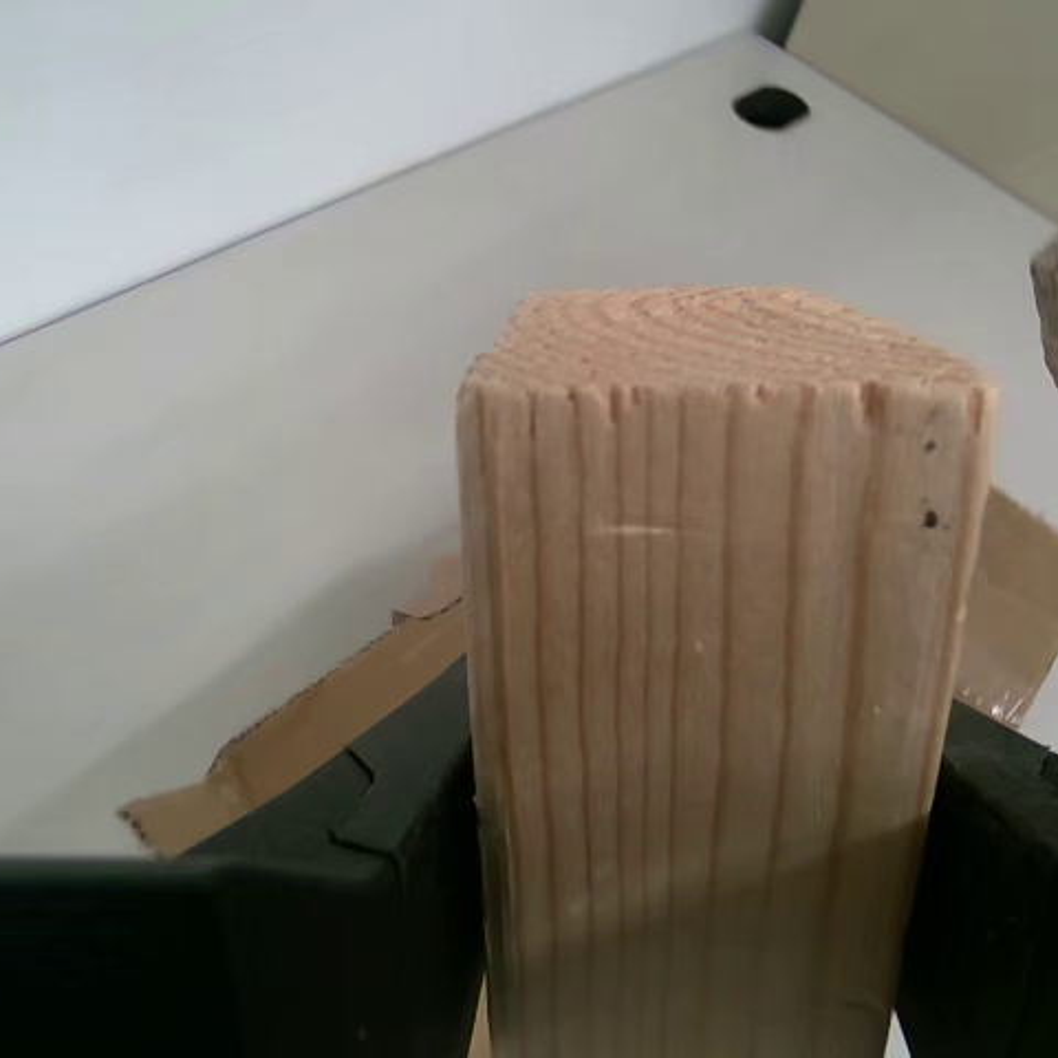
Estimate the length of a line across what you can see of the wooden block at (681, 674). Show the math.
Physical span ≈ 3.4 cm
Opposite edges: (472, 674), (951, 674)
Span in the image = 951 − 472 = 479 px
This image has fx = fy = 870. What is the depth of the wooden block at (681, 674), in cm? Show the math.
Depth = focal length × physical span ÷ span in the image = 870 × 3.4 ÷ 479 = 6.2 cm
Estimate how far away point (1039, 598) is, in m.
0.332
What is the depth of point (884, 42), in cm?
85.0
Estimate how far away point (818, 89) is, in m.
0.868
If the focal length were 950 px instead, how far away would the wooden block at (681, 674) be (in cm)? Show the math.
Depth = focal length × physical span ÷ span in the image = 950 × 3.4 ÷ 479 = 6.7 cm
